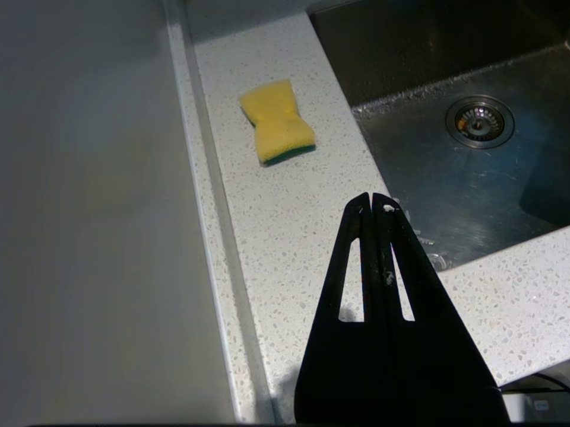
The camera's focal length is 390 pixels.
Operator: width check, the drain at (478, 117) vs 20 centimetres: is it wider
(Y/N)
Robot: N
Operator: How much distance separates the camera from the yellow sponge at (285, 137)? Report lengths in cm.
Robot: 39 centimetres
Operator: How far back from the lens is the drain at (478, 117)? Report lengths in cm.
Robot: 63 centimetres
